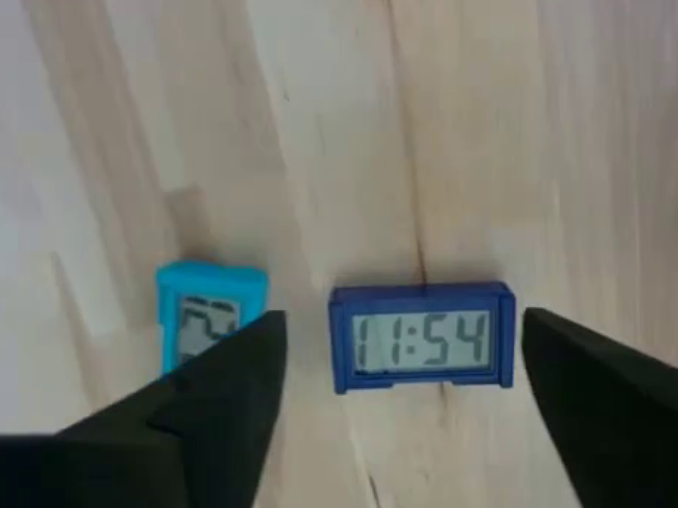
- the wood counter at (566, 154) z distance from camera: 6 inches
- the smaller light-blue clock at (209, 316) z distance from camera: 7 inches
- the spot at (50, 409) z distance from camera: 8 inches
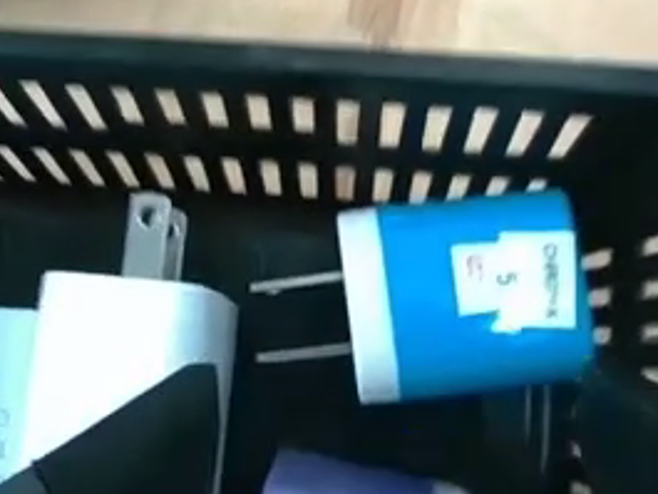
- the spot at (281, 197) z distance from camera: 6 inches
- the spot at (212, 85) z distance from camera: 5 inches
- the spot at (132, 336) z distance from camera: 5 inches
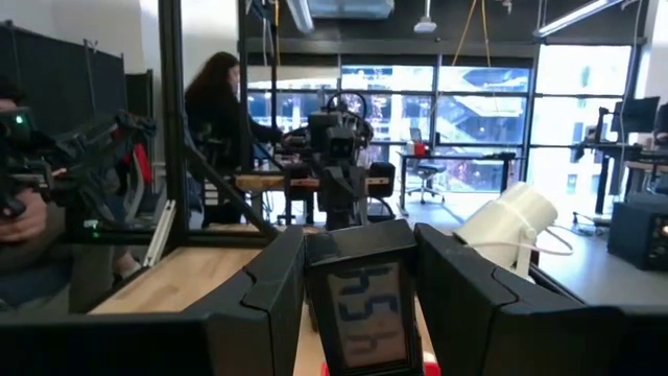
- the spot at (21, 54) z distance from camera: 93 inches
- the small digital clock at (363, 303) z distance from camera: 4 inches
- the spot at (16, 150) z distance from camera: 25 inches
